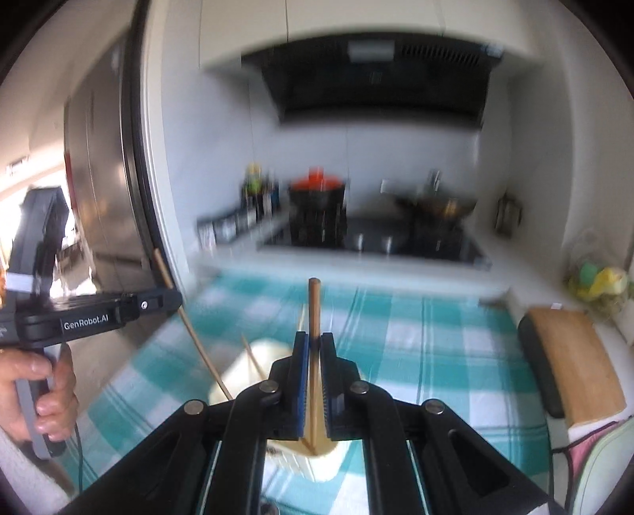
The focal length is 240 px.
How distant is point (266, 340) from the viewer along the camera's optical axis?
0.506 m

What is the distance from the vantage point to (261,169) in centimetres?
115.9

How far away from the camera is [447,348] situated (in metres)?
0.433

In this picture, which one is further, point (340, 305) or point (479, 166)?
point (479, 166)

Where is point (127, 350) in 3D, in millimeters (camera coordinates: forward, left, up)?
(1403, 1424, -588)

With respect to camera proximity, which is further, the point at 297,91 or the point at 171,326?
the point at 297,91

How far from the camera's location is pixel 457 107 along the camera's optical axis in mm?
657

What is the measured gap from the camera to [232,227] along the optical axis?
0.890 m

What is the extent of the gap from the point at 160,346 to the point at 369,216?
3.058 feet

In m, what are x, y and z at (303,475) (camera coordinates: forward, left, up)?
(0.241, 0.013, -0.268)

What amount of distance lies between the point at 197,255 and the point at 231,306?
314mm

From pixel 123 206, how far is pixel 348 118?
0.985 meters

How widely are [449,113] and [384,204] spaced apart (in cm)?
53.0

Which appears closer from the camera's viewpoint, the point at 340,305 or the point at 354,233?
the point at 340,305

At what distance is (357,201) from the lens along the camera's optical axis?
43.51 inches

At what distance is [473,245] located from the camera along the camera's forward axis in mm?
730

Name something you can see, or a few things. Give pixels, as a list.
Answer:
- fridge [107, 178]
- wooden board [575, 365]

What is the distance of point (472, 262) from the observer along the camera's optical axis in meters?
0.628
